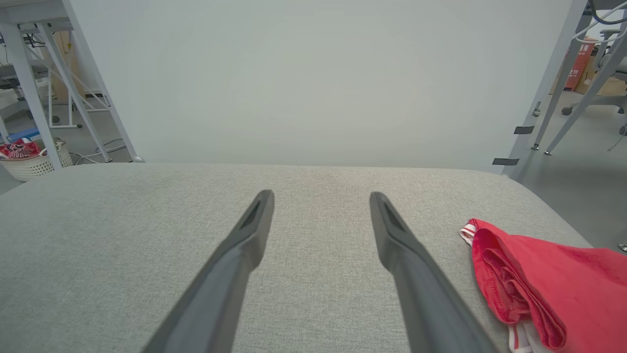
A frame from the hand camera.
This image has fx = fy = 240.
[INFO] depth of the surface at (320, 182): 17.5 in.
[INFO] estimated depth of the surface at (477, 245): 11.3 in.
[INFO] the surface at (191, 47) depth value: 24.2 in.
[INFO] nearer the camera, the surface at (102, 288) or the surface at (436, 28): The surface at (102, 288).
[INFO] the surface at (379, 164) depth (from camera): 28.2 in.
